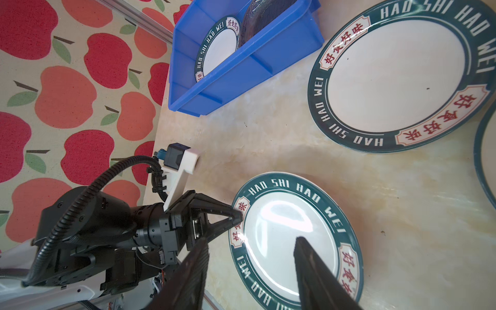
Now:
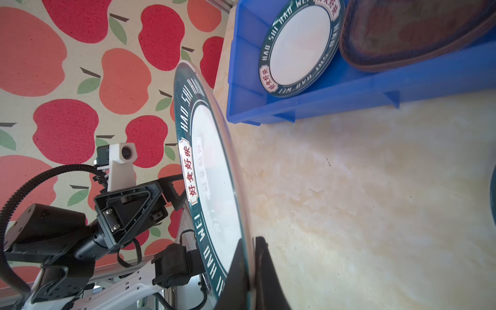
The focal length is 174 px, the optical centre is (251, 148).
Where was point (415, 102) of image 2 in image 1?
[281, 72]
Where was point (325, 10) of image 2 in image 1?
[233, 30]
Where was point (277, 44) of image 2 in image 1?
[207, 56]
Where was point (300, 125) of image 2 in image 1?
[227, 107]
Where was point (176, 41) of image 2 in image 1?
[123, 64]
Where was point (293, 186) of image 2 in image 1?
[226, 152]
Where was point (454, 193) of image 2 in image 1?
[302, 113]
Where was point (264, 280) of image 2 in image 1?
on the gripper
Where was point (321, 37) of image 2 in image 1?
[232, 47]
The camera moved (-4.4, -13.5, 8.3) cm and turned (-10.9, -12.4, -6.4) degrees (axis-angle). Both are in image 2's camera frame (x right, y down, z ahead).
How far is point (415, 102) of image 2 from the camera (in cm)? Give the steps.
Same point in image 1: (281, 72)
Lens distortion: small
Corrected for the turn = (281, 72) rotated by (10.9, 12.4, 6.4) degrees = (340, 28)
Parallax in x = 340 - 415 = -75 px
Pixels from centre = 340 - 251 = 89 px
Depth = (focal length * move right - pixels from centre * move ahead) / parallax = (174 * (-4.4) - 89 * 8.3) / (-75) = (-765.6 - 738.7) / (-75) = -1504.3 / (-75) = 20.1 cm
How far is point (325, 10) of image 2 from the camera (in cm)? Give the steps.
Same point in image 1: (233, 30)
Lens distortion: small, but non-square pixels can throw off triangulation
Depth: about 28.2 cm
